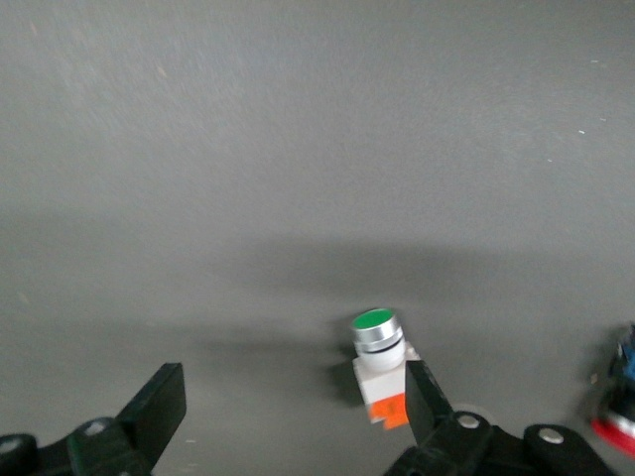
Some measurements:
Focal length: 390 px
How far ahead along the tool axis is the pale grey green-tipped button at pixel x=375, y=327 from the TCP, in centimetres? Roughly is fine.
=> 5 cm
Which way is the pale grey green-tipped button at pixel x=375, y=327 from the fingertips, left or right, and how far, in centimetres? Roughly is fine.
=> 4 cm to the right
